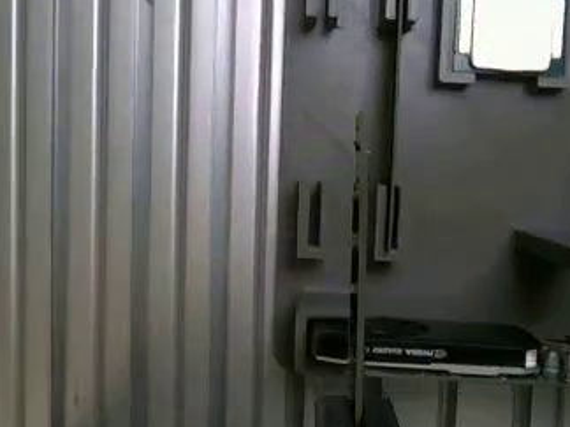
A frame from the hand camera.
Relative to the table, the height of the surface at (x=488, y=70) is 2.1 centimeters.
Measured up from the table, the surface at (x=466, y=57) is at 2.1 centimeters.
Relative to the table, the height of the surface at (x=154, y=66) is 0.0 centimeters.
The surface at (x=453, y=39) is 1.9 centimeters above the table.
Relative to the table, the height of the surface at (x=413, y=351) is 8.2 centimeters.
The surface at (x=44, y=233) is 0.0 centimeters above the table.
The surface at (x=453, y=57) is 2.0 centimeters above the table.
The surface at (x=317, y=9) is 2.2 centimeters above the table.
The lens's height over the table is 34.6 centimeters.
